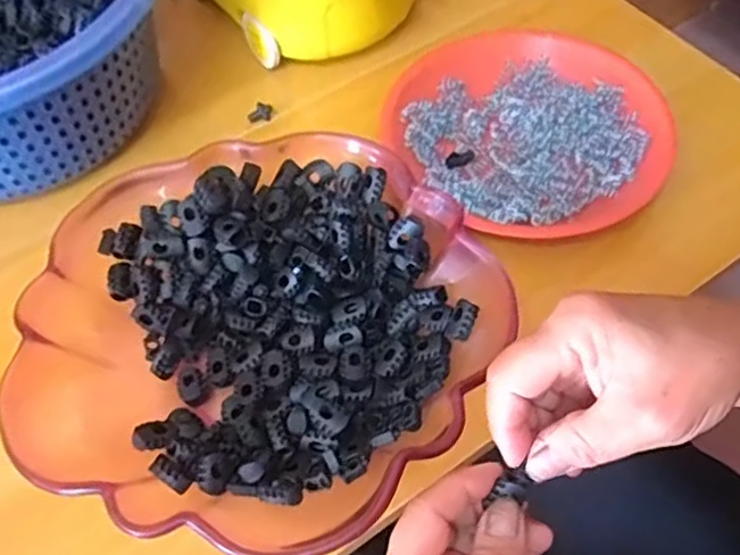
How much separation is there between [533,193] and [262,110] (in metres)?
0.212

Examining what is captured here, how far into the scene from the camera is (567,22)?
615 mm

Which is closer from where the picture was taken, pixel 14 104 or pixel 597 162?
pixel 14 104

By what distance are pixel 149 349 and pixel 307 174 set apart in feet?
0.459

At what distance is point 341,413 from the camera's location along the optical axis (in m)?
0.358

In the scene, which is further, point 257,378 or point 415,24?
point 415,24

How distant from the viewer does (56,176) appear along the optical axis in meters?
0.493

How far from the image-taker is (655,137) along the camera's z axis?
0.470 m

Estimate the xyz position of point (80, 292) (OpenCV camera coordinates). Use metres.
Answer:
(-0.157, 0.012, 0.399)

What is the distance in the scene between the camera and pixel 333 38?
21.58 inches

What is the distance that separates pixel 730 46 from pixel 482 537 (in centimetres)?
145.1

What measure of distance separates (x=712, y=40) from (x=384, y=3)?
1.163 meters

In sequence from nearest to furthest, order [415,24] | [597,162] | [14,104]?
[14,104] < [597,162] < [415,24]

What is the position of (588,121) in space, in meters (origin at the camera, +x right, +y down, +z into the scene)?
(0.157, -0.107, 0.500)

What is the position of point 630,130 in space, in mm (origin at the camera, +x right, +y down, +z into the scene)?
(183, -99, 485)

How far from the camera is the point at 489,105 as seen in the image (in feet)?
1.703

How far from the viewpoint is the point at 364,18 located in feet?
1.756

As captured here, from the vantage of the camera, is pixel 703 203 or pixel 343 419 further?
pixel 703 203

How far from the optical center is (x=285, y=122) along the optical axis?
0.542m

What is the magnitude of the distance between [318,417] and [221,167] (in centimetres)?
17.1

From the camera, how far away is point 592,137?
1.611 ft

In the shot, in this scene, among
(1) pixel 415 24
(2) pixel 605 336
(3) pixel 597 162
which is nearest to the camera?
(2) pixel 605 336

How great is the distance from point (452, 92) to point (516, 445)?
12.75 inches
